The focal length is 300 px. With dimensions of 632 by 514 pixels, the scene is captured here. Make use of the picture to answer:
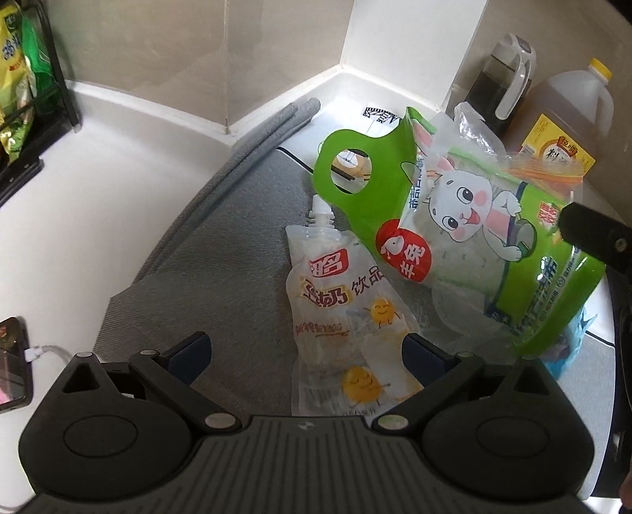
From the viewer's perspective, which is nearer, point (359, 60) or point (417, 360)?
point (417, 360)

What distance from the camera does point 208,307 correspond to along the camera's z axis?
6.87 inches

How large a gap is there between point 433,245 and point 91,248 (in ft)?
0.871

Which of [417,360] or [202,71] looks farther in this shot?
[202,71]

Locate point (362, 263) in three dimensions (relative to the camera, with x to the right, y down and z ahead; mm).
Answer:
(35, 0, 191)

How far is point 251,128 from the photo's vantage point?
223mm

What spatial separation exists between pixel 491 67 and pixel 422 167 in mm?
279

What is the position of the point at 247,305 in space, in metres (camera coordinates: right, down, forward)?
(-0.040, 0.027, 0.183)

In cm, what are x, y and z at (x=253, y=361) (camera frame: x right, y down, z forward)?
(-3.3, 5.7, 16.3)

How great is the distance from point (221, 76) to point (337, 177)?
5.55 inches

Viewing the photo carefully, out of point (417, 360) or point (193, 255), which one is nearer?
point (417, 360)

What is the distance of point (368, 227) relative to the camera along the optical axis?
7.75 inches

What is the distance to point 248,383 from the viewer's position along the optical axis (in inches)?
6.06

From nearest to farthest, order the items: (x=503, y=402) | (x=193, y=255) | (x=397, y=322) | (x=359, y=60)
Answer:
(x=503, y=402) < (x=397, y=322) < (x=193, y=255) < (x=359, y=60)

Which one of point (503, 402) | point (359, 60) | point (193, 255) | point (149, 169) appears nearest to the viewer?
point (503, 402)

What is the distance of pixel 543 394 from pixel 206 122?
0.883 feet

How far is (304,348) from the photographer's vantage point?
0.500ft

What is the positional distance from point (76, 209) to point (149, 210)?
90 mm

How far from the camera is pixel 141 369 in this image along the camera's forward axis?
0.076m

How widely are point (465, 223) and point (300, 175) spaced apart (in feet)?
0.486

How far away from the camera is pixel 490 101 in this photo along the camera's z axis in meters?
0.284

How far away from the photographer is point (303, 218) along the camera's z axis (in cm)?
22.8

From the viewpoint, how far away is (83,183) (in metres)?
0.235
